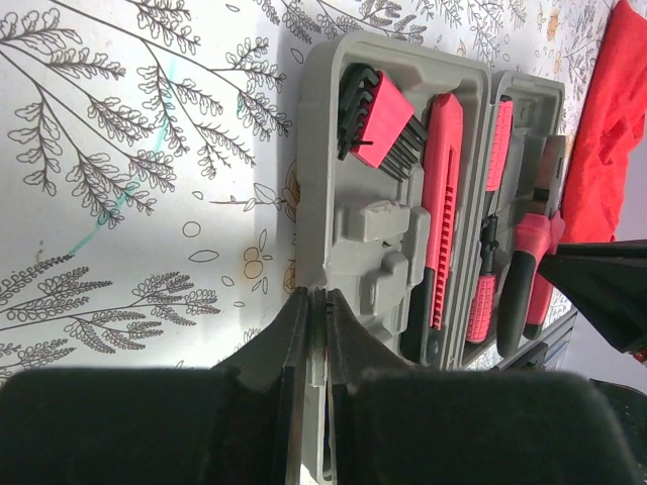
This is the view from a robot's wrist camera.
Where along the depth axis is the surface at (83, 139), counting from the camera? -> ~10.4 cm
How far into the scene is the surface at (181, 364), counting from the camera? -> ~14.3 cm
How far away does the surface at (29, 381) sit from the point where this was shot? -> ~3.3 cm
Please tell me the depth of the surface at (404, 337) as seen from the camera. -> ~23.9 cm
How far does the surface at (315, 274) lie from the point of view of this shot? -> ~15.6 cm
Could you work out the distance between the surface at (29, 381) and the surface at (404, 337)? -> ~22.3 cm
The surface at (73, 79) — depth? -> ~9.9 cm
